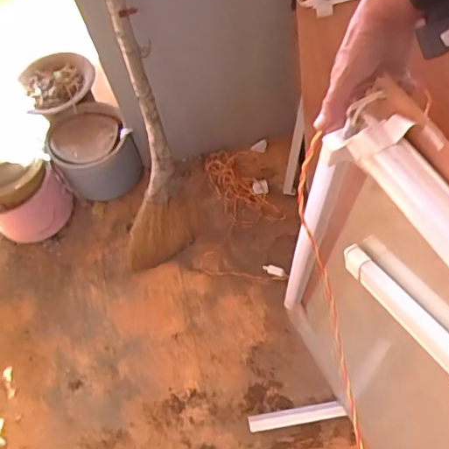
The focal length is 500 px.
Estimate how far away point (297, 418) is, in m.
1.060
